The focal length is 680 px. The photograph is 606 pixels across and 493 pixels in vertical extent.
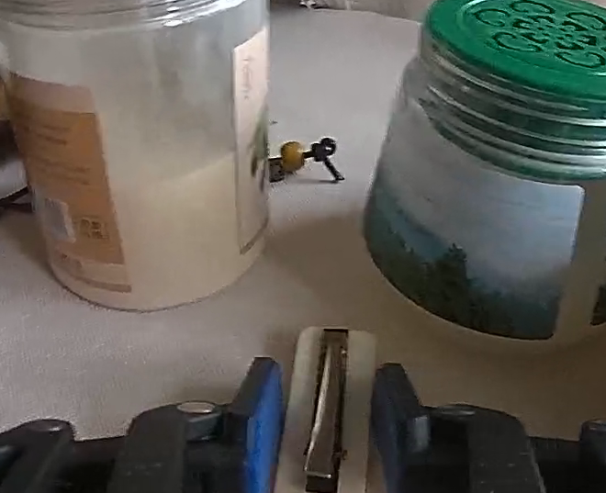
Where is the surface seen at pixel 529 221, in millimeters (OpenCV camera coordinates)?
(50, -5, 147)

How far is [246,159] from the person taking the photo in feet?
0.589

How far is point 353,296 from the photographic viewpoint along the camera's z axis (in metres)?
0.197

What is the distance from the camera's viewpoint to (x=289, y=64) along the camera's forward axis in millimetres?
300

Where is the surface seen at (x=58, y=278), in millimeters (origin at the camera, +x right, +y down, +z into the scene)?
(-73, 10, 196)

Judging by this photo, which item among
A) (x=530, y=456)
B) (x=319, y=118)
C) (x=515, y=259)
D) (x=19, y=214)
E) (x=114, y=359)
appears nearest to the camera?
(x=530, y=456)

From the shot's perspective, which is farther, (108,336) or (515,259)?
(108,336)

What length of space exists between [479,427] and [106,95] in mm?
106

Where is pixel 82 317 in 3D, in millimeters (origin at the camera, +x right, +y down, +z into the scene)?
(-63, 21, 189)

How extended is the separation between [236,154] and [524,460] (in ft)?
0.384

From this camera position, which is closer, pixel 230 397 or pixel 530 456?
pixel 530 456

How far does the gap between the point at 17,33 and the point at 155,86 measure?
3.5cm

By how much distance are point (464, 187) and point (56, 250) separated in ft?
0.366

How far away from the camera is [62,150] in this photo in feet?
0.515

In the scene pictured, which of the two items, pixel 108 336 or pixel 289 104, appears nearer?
pixel 108 336

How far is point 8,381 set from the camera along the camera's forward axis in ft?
0.560

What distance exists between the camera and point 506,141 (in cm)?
14.4

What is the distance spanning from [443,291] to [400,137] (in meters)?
0.040

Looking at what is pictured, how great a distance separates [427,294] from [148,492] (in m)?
0.109

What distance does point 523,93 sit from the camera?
139 mm

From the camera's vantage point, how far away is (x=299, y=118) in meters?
0.268

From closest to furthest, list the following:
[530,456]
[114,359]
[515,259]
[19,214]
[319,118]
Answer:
[530,456] < [515,259] < [114,359] < [19,214] < [319,118]

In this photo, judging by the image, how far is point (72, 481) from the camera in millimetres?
83
